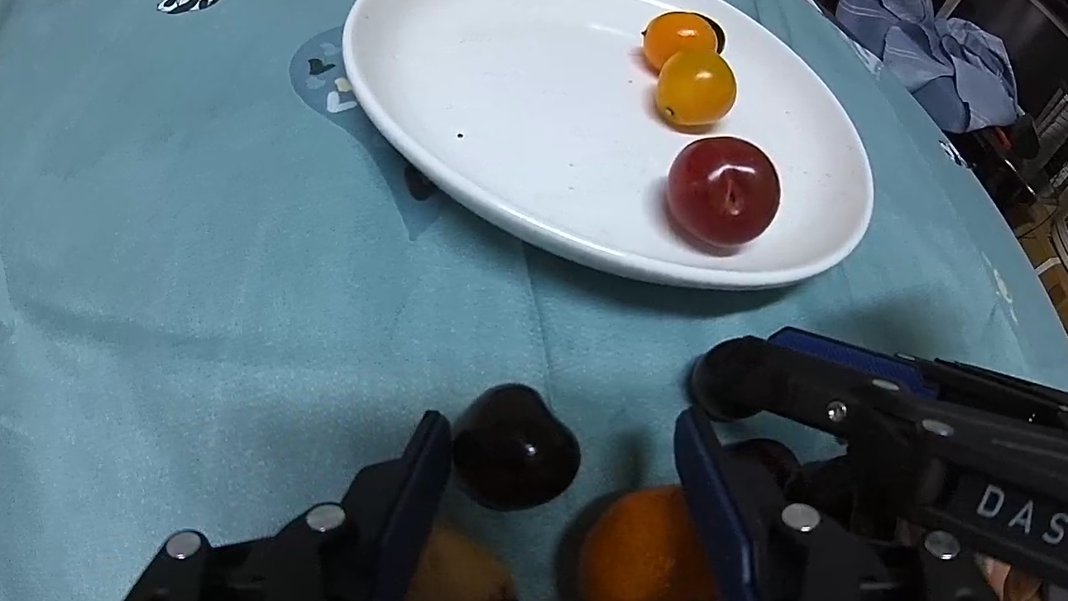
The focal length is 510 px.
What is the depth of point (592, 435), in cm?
14.3
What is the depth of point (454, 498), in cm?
12.4
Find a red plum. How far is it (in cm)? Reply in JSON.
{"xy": [724, 191], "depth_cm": 16.2}
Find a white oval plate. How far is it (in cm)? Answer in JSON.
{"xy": [495, 39], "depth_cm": 23.4}
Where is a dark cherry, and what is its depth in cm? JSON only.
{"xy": [515, 459], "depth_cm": 11.5}
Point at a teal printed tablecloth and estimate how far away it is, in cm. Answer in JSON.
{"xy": [146, 228], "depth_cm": 13.7}
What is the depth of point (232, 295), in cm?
13.5
